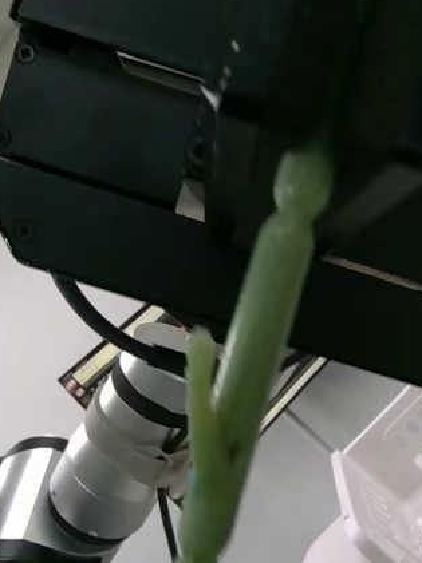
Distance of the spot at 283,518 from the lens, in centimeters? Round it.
It's 223 centimeters away.
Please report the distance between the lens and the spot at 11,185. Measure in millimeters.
104 millimeters or so.
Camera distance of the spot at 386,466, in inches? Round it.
Looks like 27 inches.
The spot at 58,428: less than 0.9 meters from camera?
no
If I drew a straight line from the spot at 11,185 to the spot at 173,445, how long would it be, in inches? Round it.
roughly 10 inches
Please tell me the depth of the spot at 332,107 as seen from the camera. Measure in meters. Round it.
Around 0.04 meters.
